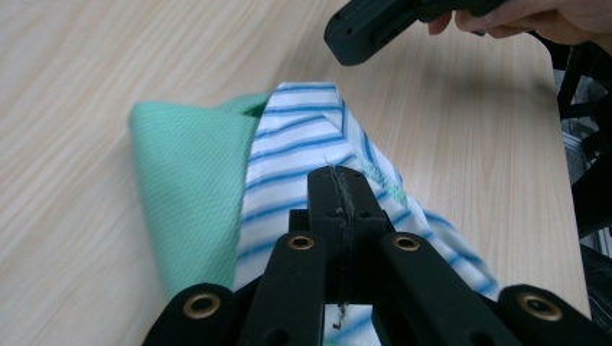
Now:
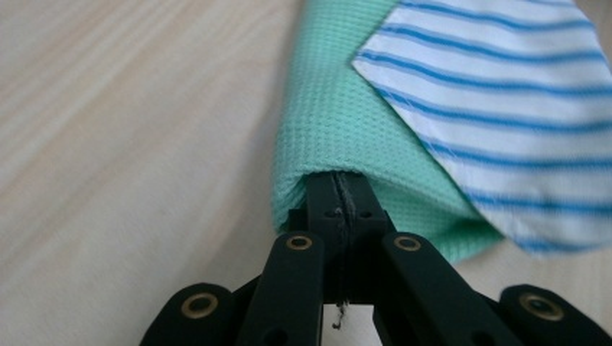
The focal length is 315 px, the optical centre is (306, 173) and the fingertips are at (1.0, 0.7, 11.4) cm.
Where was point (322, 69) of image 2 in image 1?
[184, 267]
